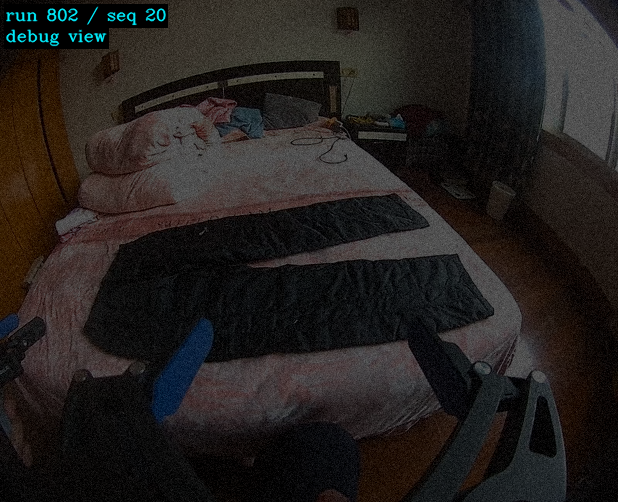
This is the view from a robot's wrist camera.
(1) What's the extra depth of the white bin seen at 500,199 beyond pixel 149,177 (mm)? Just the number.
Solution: 708
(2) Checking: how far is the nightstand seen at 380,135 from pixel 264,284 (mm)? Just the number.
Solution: 1744
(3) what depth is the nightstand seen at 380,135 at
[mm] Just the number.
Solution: 1718
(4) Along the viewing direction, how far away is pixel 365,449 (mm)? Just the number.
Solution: 550
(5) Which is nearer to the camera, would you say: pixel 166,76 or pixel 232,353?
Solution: pixel 232,353
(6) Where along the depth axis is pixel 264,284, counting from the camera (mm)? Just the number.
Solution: 483
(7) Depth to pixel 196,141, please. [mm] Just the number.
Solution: 935
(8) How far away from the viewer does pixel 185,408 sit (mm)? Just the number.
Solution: 291
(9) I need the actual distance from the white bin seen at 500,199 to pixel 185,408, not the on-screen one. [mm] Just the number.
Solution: 2227
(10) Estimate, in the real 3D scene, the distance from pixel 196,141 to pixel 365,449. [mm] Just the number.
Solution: 1412
